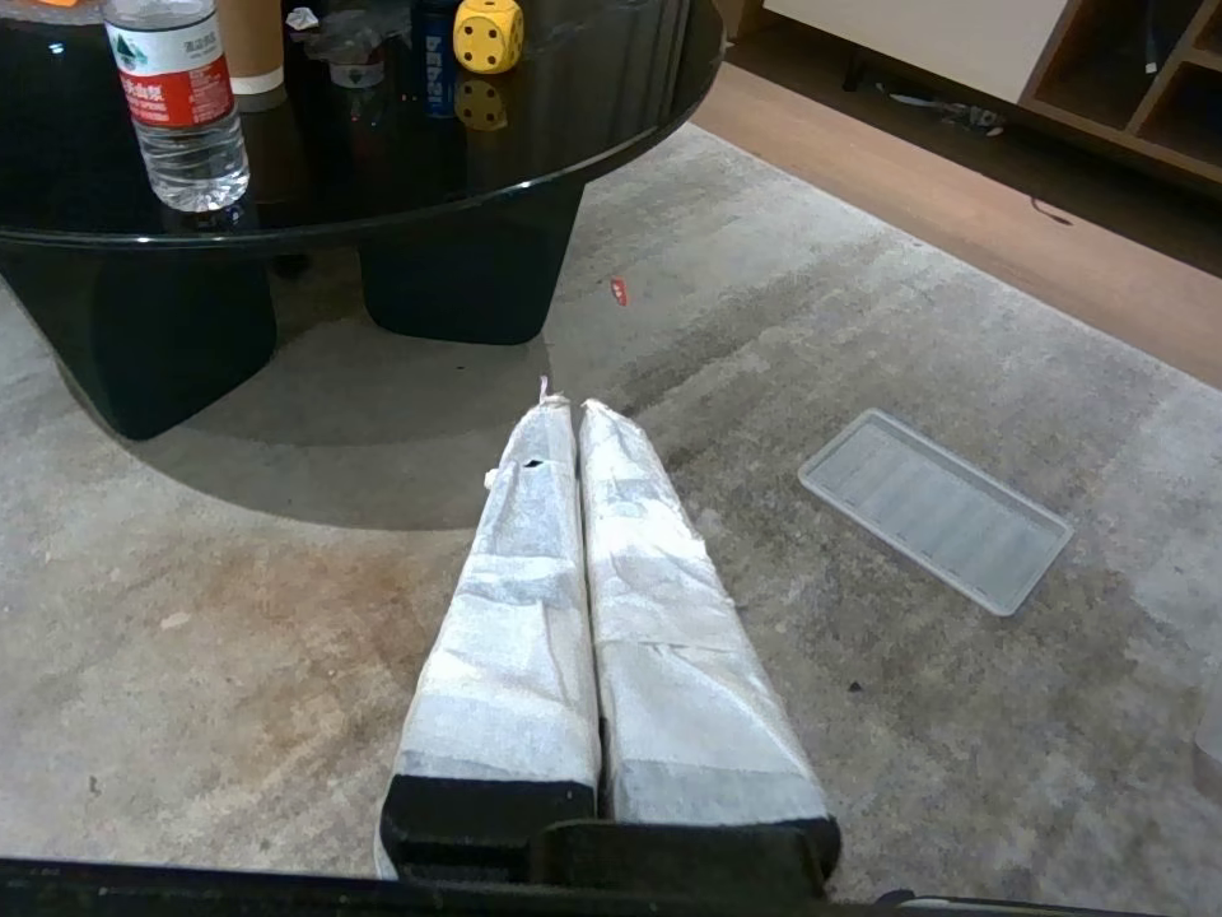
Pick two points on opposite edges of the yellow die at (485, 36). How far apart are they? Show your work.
Physical span ≈ 5.7 cm
Edges: (455, 36), (522, 36)
Apparent span = 522 − 455 = 67 px
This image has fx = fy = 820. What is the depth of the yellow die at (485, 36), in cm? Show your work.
Depth = focal length × physical span / apparent span = 820 × 5.7 / 67 = 69.8 cm
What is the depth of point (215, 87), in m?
0.49
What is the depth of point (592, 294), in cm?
121.6
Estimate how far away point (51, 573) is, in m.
0.86
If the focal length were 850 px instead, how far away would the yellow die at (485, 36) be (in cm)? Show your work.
Depth = focal length × physical span / apparent span = 850 × 5.7 / 67 = 72.3 cm
